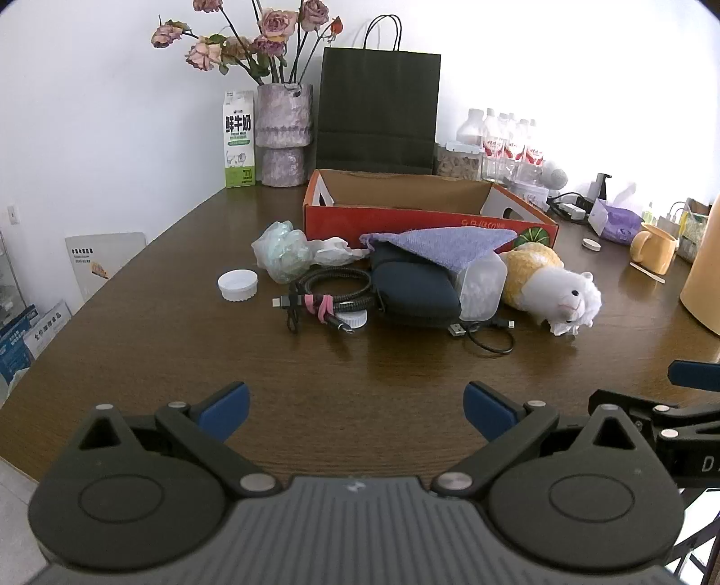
Distance of the spot at pixel (337, 280) relative to the spot at pixel (404, 121)?
A: 0.69 meters B: 1.02 meters C: 0.31 meters D: 0.46 meters

D

Distance of the spot at pixel (210, 233) relative to the spot at pixel (335, 440)?
A: 1.26 meters B: 0.40 meters C: 0.71 meters

B

Distance of the spot at pixel (627, 258) relative to the spot at pixel (182, 202)?
A: 1.13 meters B: 1.82 meters

A

The spot at pixel (337, 280) and the spot at pixel (549, 155): which is further from the camera?
A: the spot at pixel (337, 280) B: the spot at pixel (549, 155)

B

